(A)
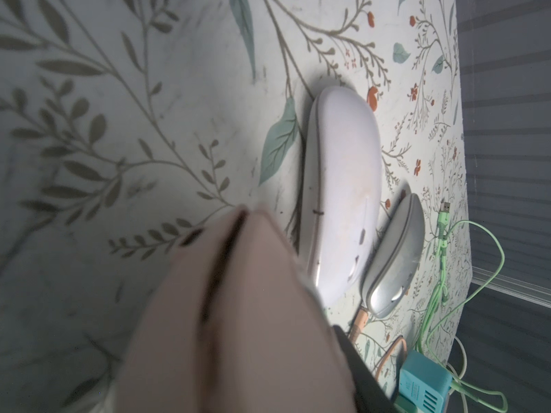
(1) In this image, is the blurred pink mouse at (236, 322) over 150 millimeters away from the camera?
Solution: No
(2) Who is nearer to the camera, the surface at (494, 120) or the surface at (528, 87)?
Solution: Comparing the surface at (494, 120) and the surface at (528, 87), the smaller distance from the camera belongs to the surface at (528, 87).
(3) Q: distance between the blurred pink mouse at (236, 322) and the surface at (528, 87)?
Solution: The 3D distance between the blurred pink mouse at (236, 322) and the surface at (528, 87) comes to 441 millimeters.
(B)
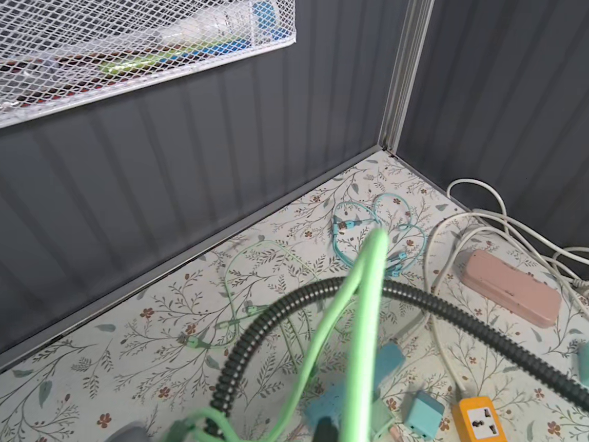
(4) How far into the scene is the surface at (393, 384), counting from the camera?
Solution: Looking through the camera, the surface at (393, 384) is about 491 millimeters away.
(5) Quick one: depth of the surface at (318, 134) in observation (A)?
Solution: The distance from the camera to the surface at (318, 134) in observation (A) is 102 millimeters.
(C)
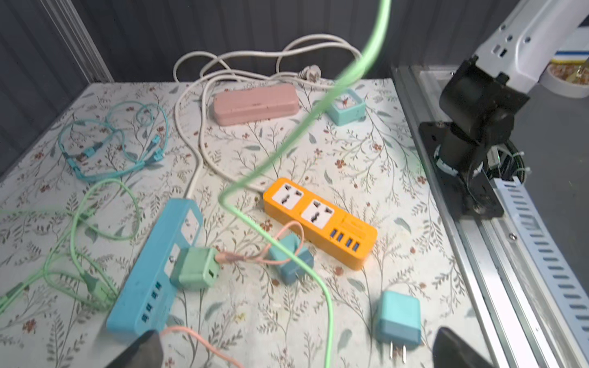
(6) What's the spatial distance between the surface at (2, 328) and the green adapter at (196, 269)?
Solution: Taking depth into account, the surface at (2, 328) and the green adapter at (196, 269) are 233 millimeters apart.
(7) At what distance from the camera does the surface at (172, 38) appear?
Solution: The range from the camera to the surface at (172, 38) is 634 millimeters.
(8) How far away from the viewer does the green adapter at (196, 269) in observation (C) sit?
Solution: The camera's distance to the green adapter at (196, 269) in observation (C) comes out to 306 millimeters.
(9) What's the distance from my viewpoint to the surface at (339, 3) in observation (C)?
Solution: Looking through the camera, the surface at (339, 3) in observation (C) is about 567 millimeters away.
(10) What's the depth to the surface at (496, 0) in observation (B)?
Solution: The camera is separated from the surface at (496, 0) in observation (B) by 563 millimeters.
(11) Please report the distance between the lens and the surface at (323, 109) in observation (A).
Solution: The camera is separated from the surface at (323, 109) in observation (A) by 103 millimeters.
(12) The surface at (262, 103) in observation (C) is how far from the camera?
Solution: In camera coordinates, the surface at (262, 103) in observation (C) has a depth of 526 millimeters.
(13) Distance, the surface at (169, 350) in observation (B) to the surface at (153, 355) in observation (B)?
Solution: The straight-line distance between the surface at (169, 350) in observation (B) and the surface at (153, 355) in observation (B) is 23 millimeters.
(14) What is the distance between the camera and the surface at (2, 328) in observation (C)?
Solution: Along the camera's viewing axis, the surface at (2, 328) in observation (C) is 311 millimeters out.
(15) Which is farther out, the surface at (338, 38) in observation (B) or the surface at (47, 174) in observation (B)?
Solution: Between the surface at (47, 174) in observation (B) and the surface at (338, 38) in observation (B), the one that lies farther from the camera is the surface at (338, 38) in observation (B).
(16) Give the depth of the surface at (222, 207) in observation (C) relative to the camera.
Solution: The distance from the camera to the surface at (222, 207) in observation (C) is 410 millimeters.
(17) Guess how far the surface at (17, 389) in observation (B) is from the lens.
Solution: In camera coordinates, the surface at (17, 389) in observation (B) has a depth of 500 millimeters.
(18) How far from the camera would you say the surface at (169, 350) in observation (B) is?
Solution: The photo places the surface at (169, 350) in observation (B) at a depth of 531 millimeters.
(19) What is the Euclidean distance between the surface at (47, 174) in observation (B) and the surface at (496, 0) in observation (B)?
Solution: The actual distance between the surface at (47, 174) in observation (B) and the surface at (496, 0) in observation (B) is close to 710 millimeters.
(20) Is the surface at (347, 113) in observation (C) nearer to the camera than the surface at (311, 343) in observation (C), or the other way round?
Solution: Of the surface at (311, 343) in observation (C) and the surface at (347, 113) in observation (C), the shallower in depth is the surface at (311, 343) in observation (C).
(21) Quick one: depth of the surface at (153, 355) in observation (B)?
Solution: The estimated depth of the surface at (153, 355) in observation (B) from the camera is 527 millimeters.
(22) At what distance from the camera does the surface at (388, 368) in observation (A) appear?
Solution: Along the camera's viewing axis, the surface at (388, 368) in observation (A) is 280 millimeters out.
